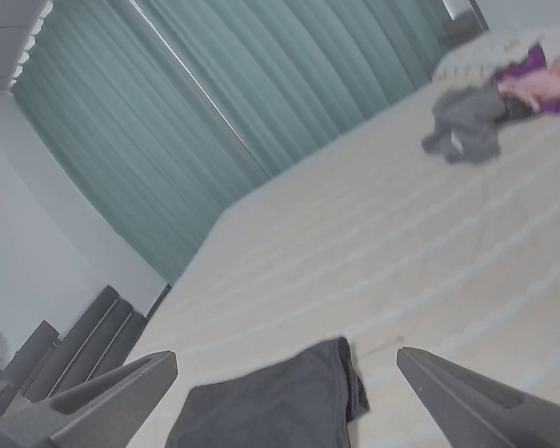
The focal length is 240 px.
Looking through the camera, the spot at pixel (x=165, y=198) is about 198 centimeters away.
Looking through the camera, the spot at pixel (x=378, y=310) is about 31 centimeters away.
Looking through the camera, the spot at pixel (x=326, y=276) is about 44 centimeters away.
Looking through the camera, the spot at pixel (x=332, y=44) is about 131 centimeters away.
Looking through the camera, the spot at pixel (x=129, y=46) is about 137 centimeters away.
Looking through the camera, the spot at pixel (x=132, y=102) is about 159 centimeters away.
